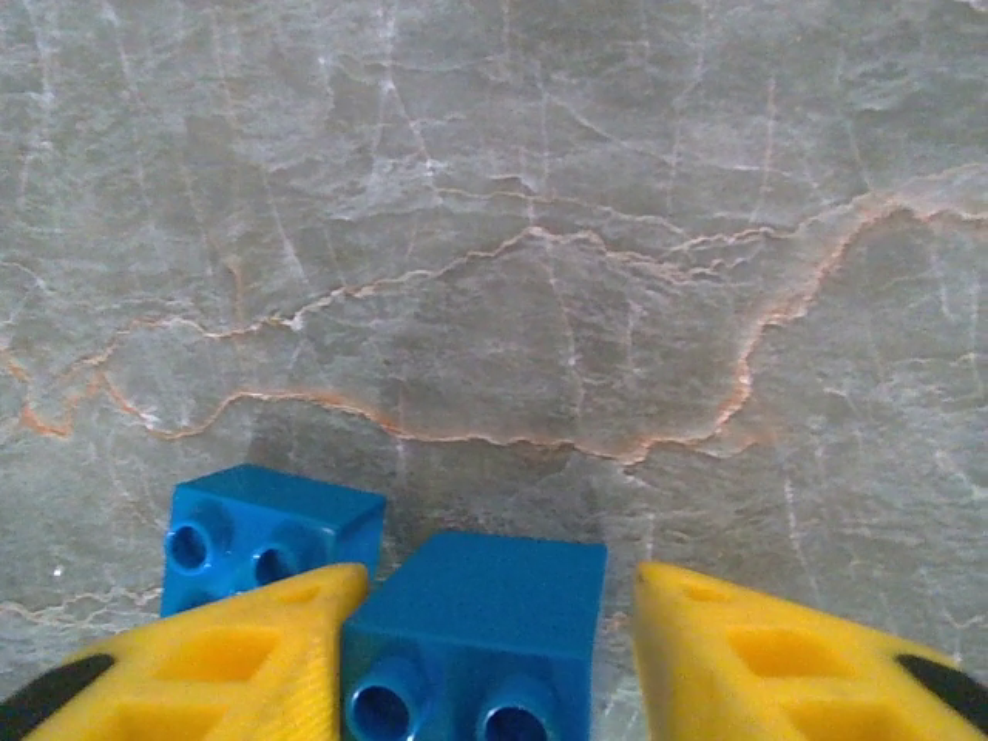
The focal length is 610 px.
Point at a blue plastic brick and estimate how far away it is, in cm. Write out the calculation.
Pixel: (471, 647)
Edge pixels: (343, 636), (593, 636)
Apparent size = 593 - 343 = 250 px
True size ≈ 3.2 cm
Distance = focal length × true size / apparent size = 610 × 3.2 / 250 = 7.8 cm
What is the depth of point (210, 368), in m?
0.122
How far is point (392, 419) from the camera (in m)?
0.113
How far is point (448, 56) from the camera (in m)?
0.108
